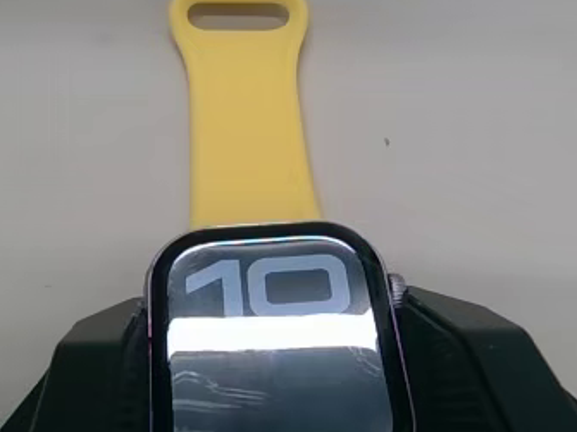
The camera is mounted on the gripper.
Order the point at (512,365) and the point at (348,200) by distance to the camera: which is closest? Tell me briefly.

The point at (512,365), I think.

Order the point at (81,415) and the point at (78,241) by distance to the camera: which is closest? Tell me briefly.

The point at (81,415), I think.

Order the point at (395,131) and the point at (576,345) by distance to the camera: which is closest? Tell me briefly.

The point at (576,345), I think.

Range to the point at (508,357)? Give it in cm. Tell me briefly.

7.5 cm.

